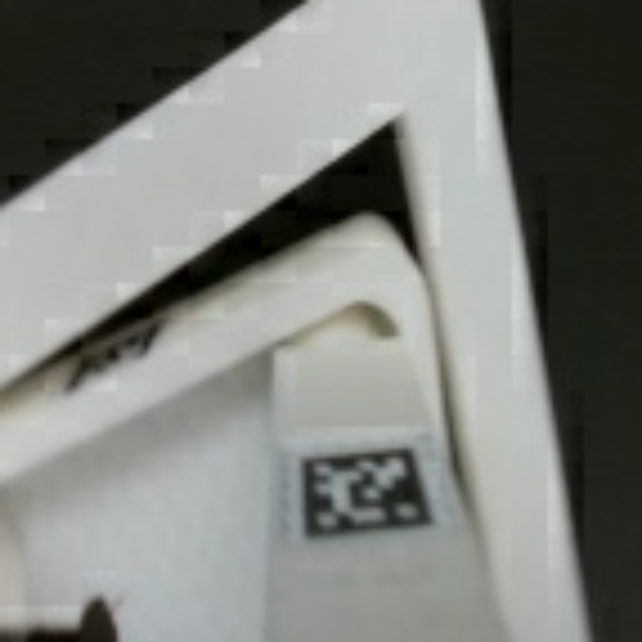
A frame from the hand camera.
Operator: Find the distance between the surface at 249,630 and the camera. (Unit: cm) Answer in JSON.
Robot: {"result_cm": 20.1}
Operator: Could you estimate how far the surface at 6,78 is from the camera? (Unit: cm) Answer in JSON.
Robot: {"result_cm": 17.9}
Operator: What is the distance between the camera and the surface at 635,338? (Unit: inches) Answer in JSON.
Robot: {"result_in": 7.8}
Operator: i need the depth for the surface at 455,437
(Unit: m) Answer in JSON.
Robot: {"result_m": 0.176}
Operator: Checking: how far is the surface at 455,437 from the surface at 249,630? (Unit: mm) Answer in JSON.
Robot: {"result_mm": 68}
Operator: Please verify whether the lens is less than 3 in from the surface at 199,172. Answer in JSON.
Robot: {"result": false}
